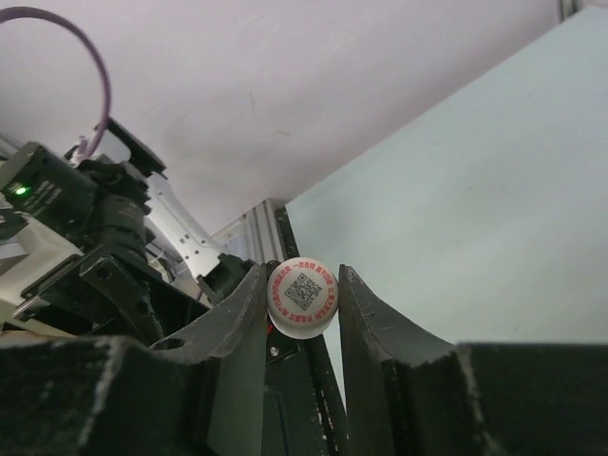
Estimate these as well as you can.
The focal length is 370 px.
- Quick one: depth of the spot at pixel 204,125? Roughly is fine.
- Measured from the camera, the spot at pixel 204,125 is 0.74 m away.
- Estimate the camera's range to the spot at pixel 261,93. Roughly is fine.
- The spot at pixel 261,93 is at a depth of 0.73 m.
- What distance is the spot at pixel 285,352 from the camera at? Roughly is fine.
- The spot at pixel 285,352 is at a depth of 0.58 m.
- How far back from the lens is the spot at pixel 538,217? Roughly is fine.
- From the lens, the spot at pixel 538,217 is about 0.50 m away.
